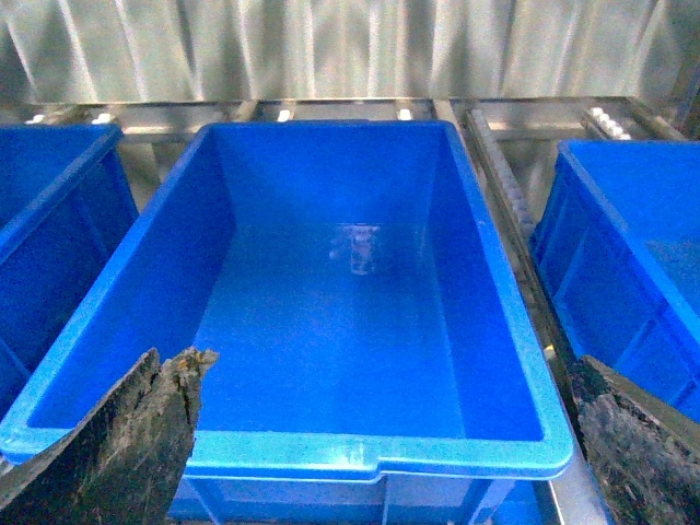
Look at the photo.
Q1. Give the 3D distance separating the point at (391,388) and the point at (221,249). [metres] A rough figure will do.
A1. 0.33 metres

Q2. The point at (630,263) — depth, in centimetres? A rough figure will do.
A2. 40 centimetres

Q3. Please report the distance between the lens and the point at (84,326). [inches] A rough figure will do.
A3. 13 inches

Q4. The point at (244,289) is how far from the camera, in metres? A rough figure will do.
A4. 0.61 metres

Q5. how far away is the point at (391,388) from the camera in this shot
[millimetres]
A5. 483 millimetres

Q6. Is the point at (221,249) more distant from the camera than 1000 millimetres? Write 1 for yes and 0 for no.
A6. 0

